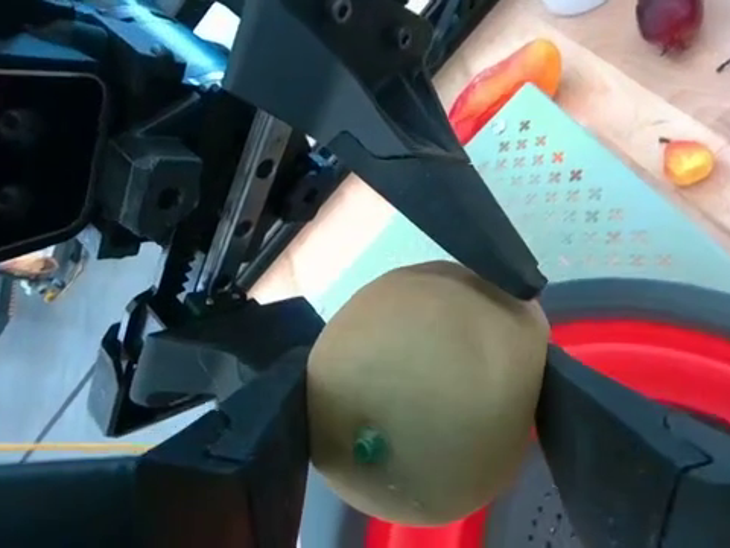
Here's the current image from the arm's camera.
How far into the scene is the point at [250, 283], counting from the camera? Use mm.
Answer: About 693 millimeters from the camera.
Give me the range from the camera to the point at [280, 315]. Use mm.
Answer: Looks like 160 millimeters.
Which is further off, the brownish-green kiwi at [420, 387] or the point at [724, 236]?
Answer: It's the point at [724, 236].
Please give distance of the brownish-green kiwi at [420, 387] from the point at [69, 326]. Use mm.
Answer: The distance is about 4366 millimeters.
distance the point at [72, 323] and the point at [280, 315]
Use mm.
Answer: About 4227 millimeters apart.
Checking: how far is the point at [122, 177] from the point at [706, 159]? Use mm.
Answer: Around 360 millimeters.
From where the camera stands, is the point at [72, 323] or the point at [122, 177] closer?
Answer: Looks like the point at [122, 177].
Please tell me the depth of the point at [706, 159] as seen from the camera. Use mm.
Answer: About 326 millimeters.
